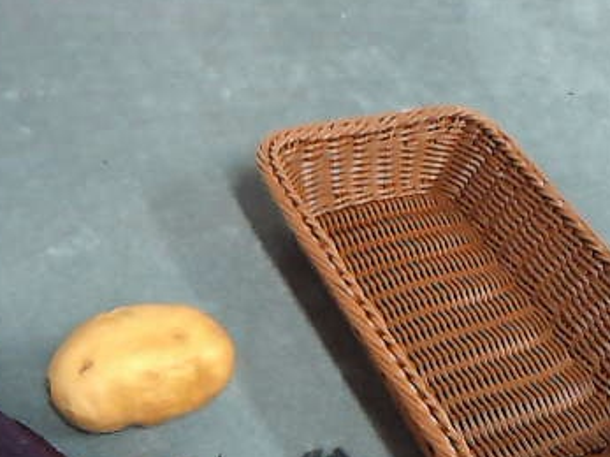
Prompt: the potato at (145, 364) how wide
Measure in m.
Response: 0.062 m

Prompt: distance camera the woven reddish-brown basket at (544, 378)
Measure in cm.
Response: 51.0 cm

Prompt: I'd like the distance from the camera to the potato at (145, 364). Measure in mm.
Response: 396 mm

